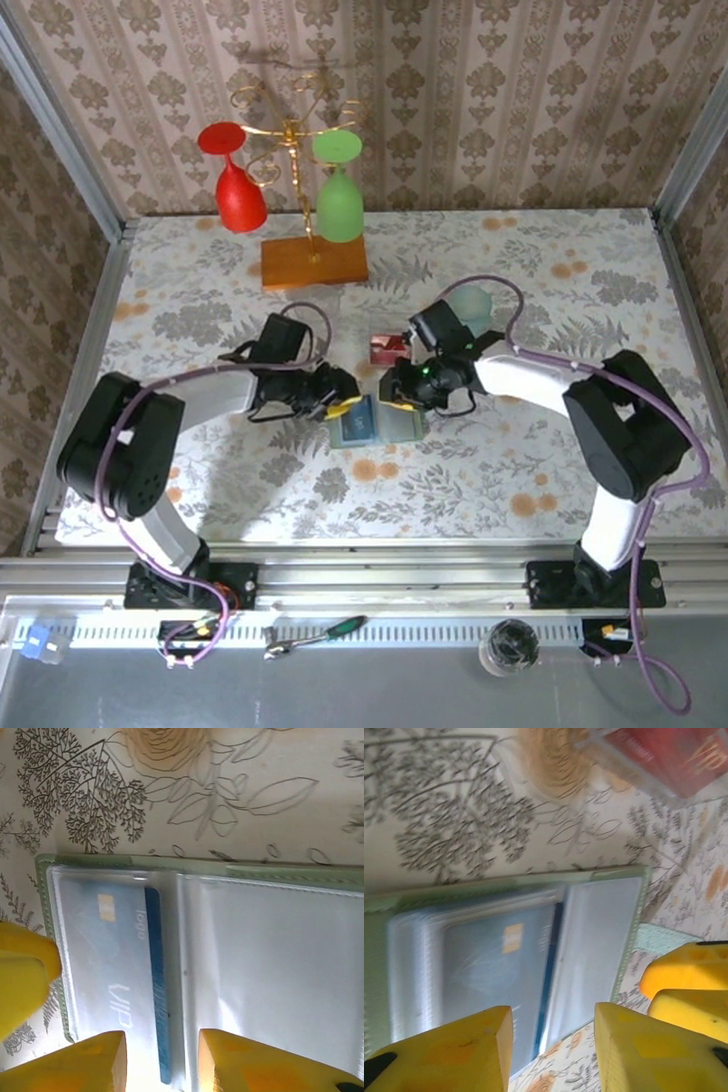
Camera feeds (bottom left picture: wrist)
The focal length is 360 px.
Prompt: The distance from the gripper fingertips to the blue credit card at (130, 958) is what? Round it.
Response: Approximately 5 cm.

